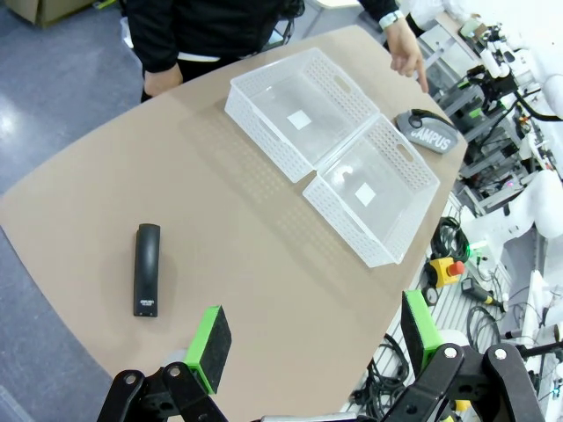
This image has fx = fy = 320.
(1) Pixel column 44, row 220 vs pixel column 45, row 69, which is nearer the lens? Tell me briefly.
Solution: Pixel column 44, row 220, by the look of it.
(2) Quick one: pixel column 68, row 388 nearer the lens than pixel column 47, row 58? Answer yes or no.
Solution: Yes.
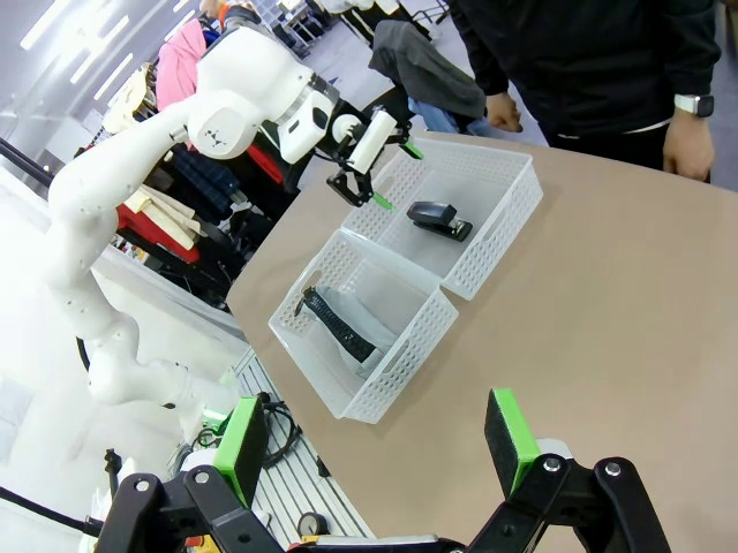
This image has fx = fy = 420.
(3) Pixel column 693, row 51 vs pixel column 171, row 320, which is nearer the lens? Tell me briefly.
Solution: Pixel column 693, row 51, by the look of it.
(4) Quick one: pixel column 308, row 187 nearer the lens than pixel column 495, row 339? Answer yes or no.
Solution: No.
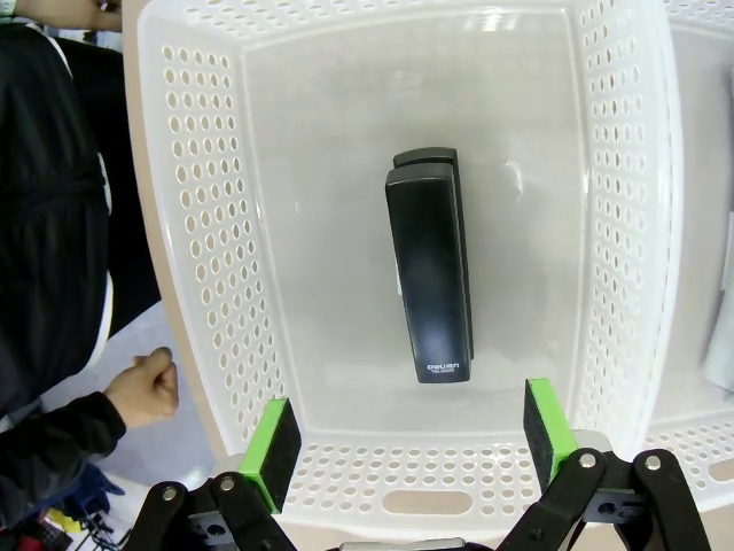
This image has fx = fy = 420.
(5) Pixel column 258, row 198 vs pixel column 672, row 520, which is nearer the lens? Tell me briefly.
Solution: Pixel column 672, row 520, by the look of it.
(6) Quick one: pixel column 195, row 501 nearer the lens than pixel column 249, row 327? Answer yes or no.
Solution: Yes.
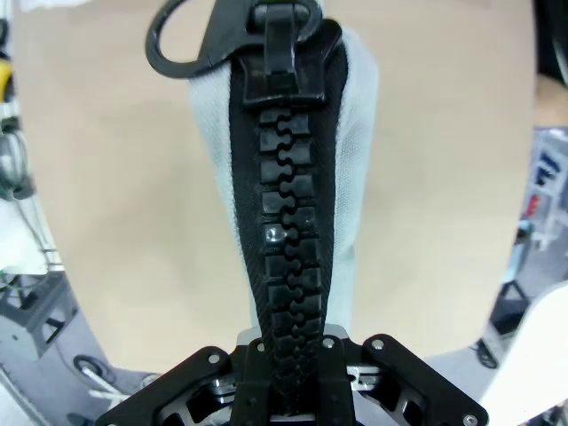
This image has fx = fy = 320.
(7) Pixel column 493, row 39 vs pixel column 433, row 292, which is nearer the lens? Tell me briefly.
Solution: Pixel column 493, row 39, by the look of it.
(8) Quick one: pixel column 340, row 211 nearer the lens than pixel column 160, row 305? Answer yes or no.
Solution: Yes.
